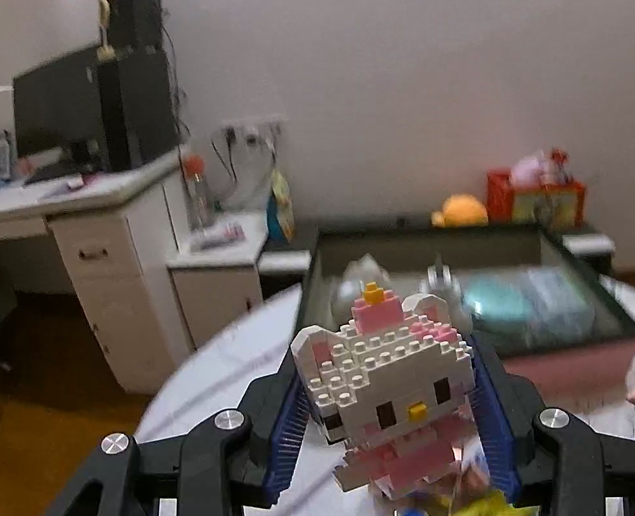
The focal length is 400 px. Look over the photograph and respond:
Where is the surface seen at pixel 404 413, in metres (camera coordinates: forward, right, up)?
(0.085, 0.019, -0.036)

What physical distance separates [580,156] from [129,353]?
1792 mm

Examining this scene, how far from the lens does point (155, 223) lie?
113.8 centimetres

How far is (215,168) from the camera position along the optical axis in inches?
55.94

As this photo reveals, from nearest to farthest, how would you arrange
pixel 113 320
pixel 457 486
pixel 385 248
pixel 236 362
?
pixel 457 486
pixel 236 362
pixel 385 248
pixel 113 320

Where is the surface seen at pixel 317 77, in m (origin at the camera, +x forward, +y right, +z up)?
(1.260, -0.015, 0.609)

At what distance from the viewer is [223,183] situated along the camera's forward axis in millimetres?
1444

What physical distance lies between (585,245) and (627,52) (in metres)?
0.848

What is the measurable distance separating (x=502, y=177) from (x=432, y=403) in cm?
140.7

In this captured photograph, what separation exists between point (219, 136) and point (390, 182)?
643mm

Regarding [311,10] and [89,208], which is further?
[311,10]

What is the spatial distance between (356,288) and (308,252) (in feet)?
2.919

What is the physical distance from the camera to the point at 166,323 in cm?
116.6

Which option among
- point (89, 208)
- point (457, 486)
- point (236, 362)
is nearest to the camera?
point (457, 486)

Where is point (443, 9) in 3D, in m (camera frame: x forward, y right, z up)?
(1.109, 0.394, 0.842)

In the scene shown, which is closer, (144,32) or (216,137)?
(144,32)

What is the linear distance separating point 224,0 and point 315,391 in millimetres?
1451

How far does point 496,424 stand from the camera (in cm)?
7.2

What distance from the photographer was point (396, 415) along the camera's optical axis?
85 mm

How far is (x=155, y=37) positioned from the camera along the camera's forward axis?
1114 mm

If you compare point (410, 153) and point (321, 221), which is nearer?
point (410, 153)

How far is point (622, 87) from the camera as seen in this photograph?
112.5 cm

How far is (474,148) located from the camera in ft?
4.319
